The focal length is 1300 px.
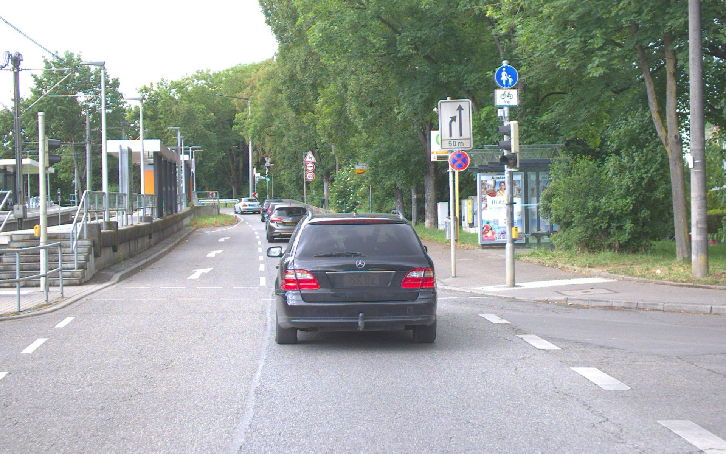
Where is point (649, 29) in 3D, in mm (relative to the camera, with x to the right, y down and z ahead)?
(5796, -3844, 26018)

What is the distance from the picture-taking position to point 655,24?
81.0 feet

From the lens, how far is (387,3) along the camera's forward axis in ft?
137

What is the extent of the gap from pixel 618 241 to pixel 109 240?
37.7 feet

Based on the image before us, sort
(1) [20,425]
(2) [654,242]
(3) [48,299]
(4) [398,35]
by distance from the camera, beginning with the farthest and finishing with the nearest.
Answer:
(4) [398,35]
(2) [654,242]
(3) [48,299]
(1) [20,425]

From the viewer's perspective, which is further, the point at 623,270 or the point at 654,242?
the point at 654,242

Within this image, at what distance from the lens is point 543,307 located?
20243 mm

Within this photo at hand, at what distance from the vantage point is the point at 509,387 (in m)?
11.0

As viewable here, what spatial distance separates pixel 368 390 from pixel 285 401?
865 millimetres

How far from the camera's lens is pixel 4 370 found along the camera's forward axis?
12.0m

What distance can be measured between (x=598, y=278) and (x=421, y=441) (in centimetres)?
1675

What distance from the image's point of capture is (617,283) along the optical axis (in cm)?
2386

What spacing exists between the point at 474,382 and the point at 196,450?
3.99 m

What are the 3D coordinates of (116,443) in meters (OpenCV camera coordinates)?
(-1.56, 1.41, 8.28)

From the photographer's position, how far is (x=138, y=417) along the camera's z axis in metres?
9.31

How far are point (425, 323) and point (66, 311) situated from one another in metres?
7.70

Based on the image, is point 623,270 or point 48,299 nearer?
point 48,299

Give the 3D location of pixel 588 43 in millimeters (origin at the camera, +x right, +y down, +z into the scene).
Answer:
(4500, -3509, 25607)

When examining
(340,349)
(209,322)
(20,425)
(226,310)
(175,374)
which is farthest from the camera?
(226,310)

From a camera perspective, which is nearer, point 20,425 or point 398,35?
point 20,425

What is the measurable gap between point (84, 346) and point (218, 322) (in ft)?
10.3

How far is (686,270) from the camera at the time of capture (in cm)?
2452

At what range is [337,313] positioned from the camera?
1315 centimetres
